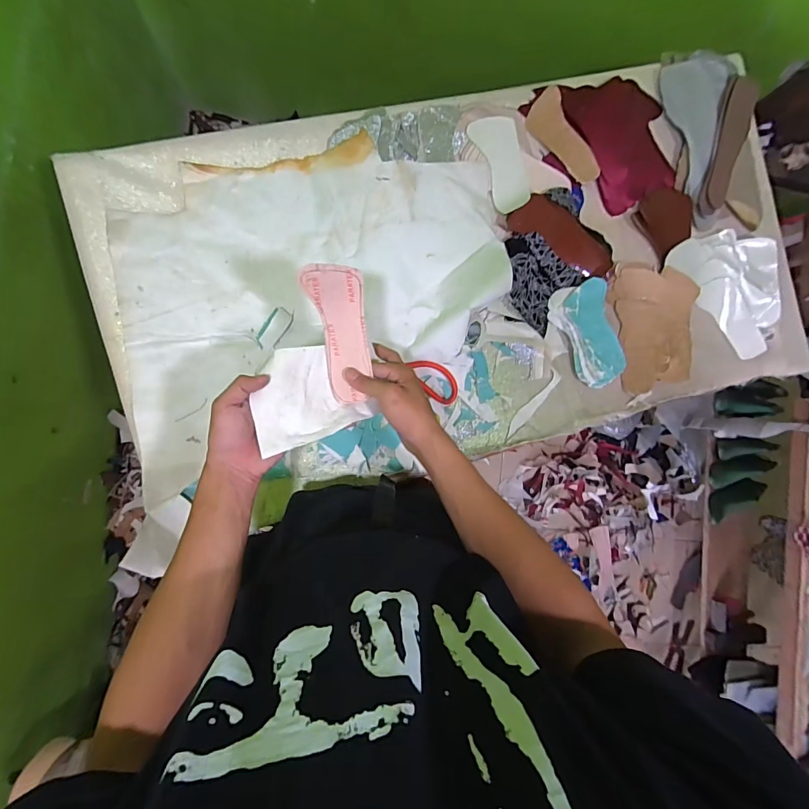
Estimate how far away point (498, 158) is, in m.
0.68
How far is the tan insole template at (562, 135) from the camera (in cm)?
71.1
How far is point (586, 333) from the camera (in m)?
0.68
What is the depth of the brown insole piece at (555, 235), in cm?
68.7
